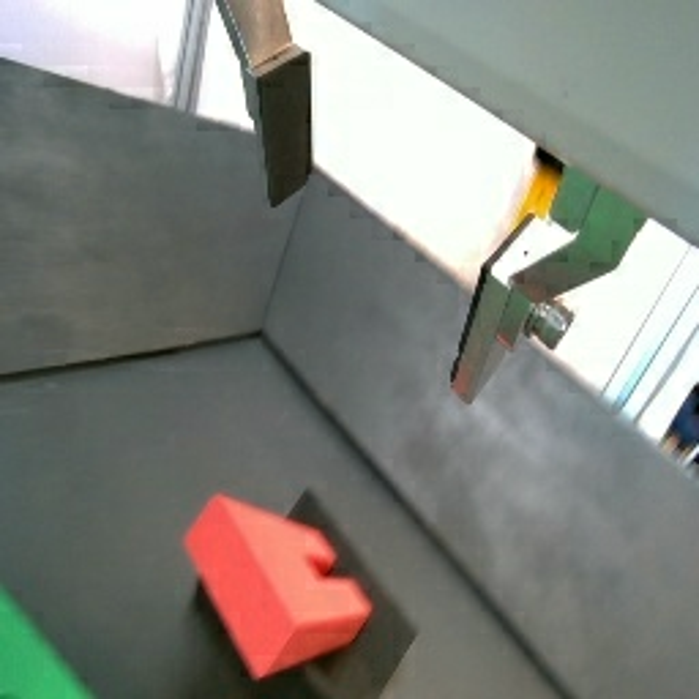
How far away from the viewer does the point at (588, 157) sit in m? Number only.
0.063
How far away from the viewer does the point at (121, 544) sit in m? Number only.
0.301
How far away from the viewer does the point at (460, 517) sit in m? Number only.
0.431
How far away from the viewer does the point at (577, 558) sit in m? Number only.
0.401
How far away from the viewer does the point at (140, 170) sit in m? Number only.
0.449
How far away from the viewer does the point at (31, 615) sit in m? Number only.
0.251
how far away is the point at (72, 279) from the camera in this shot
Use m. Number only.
0.391
